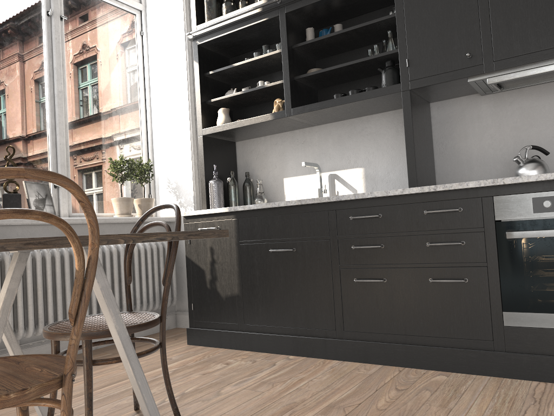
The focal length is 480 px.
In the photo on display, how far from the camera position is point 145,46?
4361mm

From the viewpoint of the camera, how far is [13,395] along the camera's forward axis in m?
1.02

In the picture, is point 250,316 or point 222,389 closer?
point 222,389

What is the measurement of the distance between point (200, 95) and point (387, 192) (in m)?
1.77

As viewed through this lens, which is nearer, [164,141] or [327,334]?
[327,334]

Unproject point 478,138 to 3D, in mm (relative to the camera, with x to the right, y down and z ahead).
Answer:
(1234, -448, 2937)

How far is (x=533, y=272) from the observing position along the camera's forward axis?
2.23m

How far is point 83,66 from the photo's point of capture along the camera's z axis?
3852 mm

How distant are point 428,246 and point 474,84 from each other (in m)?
0.95

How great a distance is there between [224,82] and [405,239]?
2.10m

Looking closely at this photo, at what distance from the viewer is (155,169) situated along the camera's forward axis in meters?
4.33

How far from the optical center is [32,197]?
10.6 ft

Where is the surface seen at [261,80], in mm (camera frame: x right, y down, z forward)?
(-127, -1044, 3806)

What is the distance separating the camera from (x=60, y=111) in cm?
361

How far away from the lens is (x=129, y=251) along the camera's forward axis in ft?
7.13

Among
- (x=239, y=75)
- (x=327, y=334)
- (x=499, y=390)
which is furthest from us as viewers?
(x=239, y=75)

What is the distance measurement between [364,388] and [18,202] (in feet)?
7.97

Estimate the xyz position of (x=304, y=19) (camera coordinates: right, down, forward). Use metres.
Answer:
(0.19, -1.34, 3.35)

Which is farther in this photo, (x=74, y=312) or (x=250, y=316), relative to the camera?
(x=250, y=316)

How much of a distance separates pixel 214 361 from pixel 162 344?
3.46 feet

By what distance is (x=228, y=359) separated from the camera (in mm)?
2952

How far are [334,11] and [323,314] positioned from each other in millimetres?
2011

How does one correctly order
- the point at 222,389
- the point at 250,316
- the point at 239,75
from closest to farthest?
the point at 222,389 < the point at 250,316 < the point at 239,75
